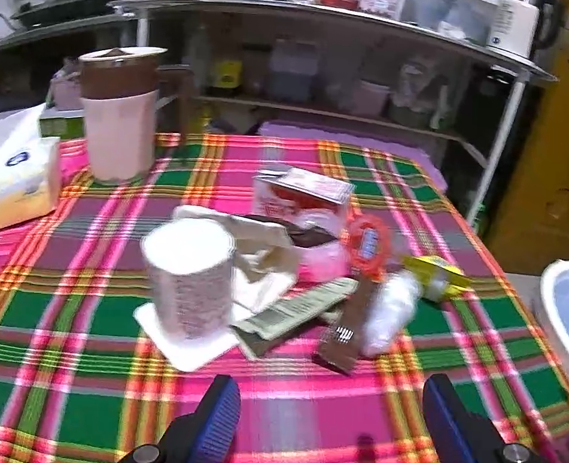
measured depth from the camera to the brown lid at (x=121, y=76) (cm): 30
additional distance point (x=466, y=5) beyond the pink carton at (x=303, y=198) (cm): 62
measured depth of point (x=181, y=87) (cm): 35
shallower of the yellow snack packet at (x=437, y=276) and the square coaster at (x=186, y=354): square coaster
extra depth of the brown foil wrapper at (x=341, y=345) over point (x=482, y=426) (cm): 13
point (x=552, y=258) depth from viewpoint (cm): 115
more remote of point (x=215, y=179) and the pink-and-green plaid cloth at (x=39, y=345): point (x=215, y=179)
